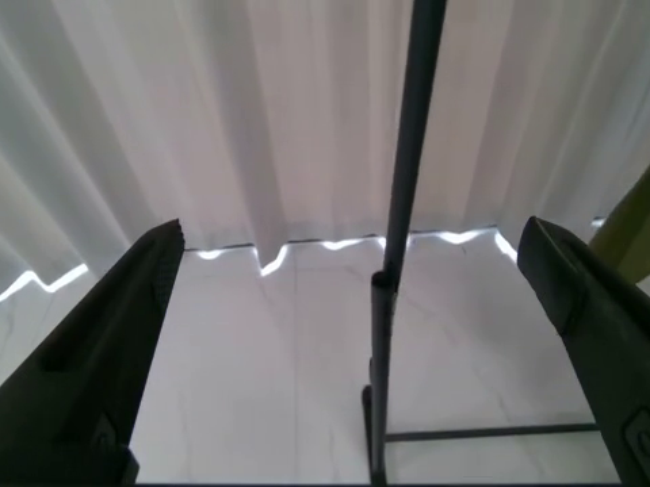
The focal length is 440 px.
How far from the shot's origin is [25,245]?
132.3 cm

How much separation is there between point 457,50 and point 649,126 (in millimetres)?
524

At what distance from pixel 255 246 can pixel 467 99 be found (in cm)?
73.2

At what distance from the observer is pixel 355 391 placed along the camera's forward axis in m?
1.154

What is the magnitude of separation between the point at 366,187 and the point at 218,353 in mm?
652

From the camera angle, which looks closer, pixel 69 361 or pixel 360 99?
pixel 69 361

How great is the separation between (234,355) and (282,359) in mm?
138

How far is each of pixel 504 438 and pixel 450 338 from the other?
287 millimetres

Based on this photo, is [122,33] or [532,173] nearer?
[122,33]

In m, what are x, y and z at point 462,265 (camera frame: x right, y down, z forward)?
(0.439, 0.073, 1.410)

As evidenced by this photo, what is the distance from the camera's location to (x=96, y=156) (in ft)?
3.706

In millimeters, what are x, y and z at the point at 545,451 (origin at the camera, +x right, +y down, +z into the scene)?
(518, 491, 1030)

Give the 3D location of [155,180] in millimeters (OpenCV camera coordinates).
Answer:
(-496, -183, 1263)

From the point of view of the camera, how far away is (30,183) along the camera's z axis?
112.4 centimetres

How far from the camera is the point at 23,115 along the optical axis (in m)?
1.012

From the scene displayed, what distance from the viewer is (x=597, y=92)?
1064 millimetres

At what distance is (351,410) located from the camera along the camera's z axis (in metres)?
1.119

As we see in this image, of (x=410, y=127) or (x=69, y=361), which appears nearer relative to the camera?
(x=69, y=361)

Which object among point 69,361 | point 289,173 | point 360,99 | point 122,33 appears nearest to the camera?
point 69,361

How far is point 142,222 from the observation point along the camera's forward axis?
1330 mm

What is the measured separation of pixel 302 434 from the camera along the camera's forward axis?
1086mm

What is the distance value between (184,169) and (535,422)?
1.131 meters

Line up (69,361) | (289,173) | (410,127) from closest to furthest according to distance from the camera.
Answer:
(69,361) < (410,127) < (289,173)
